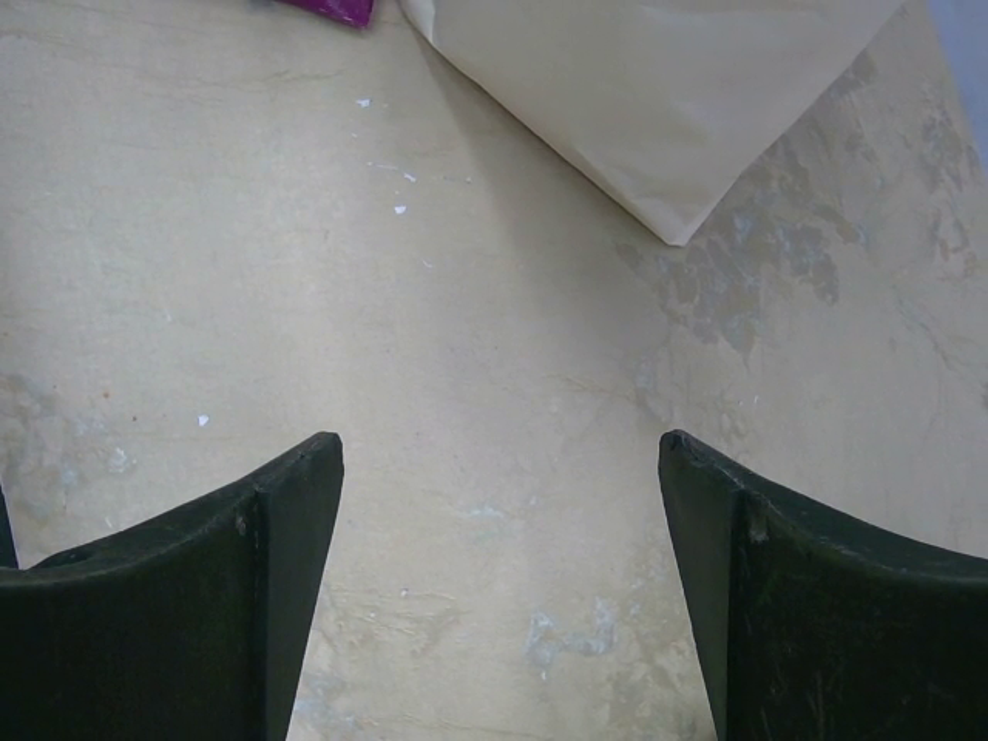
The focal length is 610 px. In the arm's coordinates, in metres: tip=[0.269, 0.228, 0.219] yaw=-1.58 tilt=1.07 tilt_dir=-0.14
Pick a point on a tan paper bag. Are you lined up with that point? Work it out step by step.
Tan paper bag: pixel (659, 96)
Where the gripper would land if lowered straight down: (418, 464)
Gap right in the picture ≈ 0.098 m
Gap up in the picture ≈ 0.169 m
Picture right, in the arm's axes = (cos(yaw), sin(yaw)) = (cos(-1.58), sin(-1.58)) = (-0.009, -1.000)
Picture up, in the arm's axes = (-sin(yaw), cos(yaw)) = (1.000, -0.009)
Move = gap right × picture right + gap up × picture up = 0.098 × (-0.009, -1.000) + 0.169 × (1.000, -0.009) = (0.168, -0.100) m
Goal = tip + move = (0.269, 0.228) + (0.168, -0.100) = (0.437, 0.128) m
Length of the move = √(0.168² + (-0.100)²) = 0.196 m
Lined up (within 0.02 m)? 0.196 ≥ 0.02, so no
